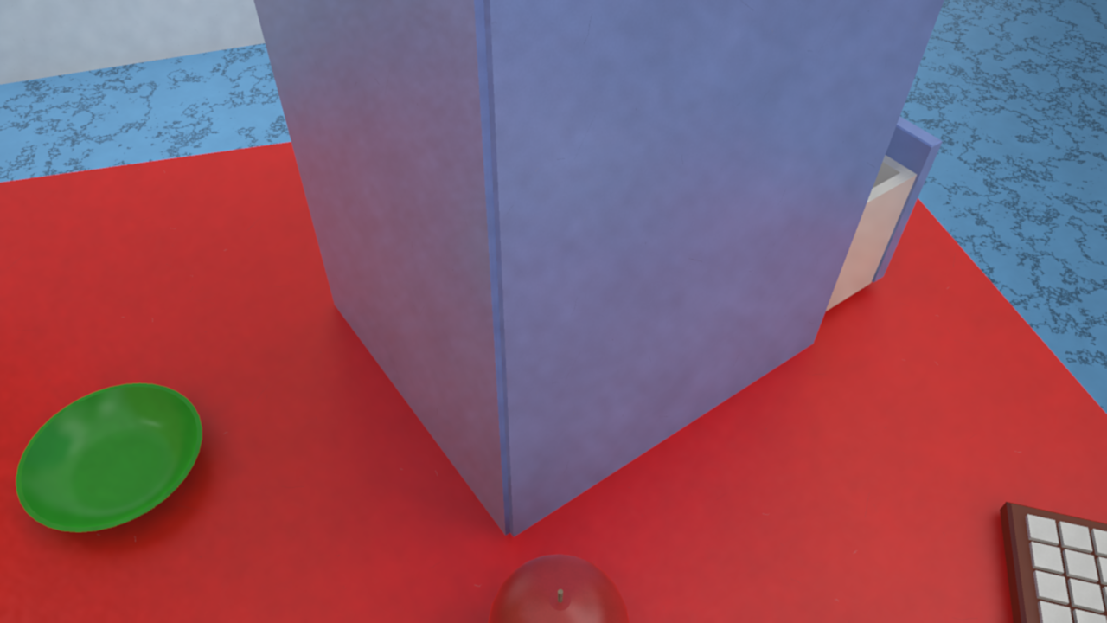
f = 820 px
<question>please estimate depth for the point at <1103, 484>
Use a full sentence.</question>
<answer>The range from the camera to the point at <1103, 484> is 0.546 meters.</answer>
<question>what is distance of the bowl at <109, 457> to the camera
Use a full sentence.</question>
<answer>By my estimate, the bowl at <109, 457> is 0.544 meters from the camera.</answer>
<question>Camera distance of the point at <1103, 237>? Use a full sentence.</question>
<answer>By my estimate, the point at <1103, 237> is 2.100 meters from the camera.</answer>
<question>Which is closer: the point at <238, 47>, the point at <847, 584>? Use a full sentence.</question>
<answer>Of the point at <238, 47> and the point at <847, 584>, the camera is closer to the point at <847, 584>.</answer>
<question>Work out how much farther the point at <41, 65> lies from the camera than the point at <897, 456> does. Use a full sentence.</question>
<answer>Along the depth axis, the point at <41, 65> lies beyond the point at <897, 456> by 1.939 meters.</answer>
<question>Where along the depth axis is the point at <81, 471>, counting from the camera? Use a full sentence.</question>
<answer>The camera is separated from the point at <81, 471> by 0.537 meters.</answer>
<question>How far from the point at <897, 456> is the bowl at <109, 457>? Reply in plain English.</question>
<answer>Straight-line distance, the bowl at <109, 457> to the point at <897, 456>: 0.526 meters.</answer>
